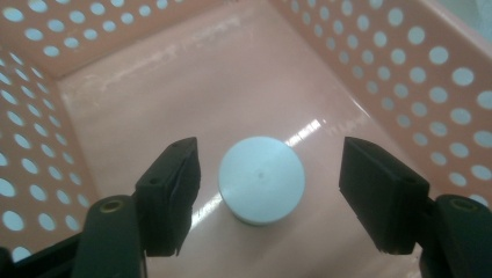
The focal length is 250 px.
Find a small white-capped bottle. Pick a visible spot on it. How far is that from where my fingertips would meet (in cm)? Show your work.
Where the fingertips would meet: pixel (267, 155), depth ≈ 11.4 cm
Small white-capped bottle: pixel (261, 180), depth ≈ 11.6 cm
Ahead = object depth − fingertip depth = 11.6 − 11.4 = 0.2 cm
Right of the fingertips ≈ -0.2 cm
Down from the fingertips ≈ 1.1 cm
Total distance = √(ahead² + right² + down²) = √(0.2² + (-0.2)² + 1.1²) = 1.1 cm
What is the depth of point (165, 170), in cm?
7.7
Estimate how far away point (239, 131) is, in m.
0.19
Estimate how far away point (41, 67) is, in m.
0.19
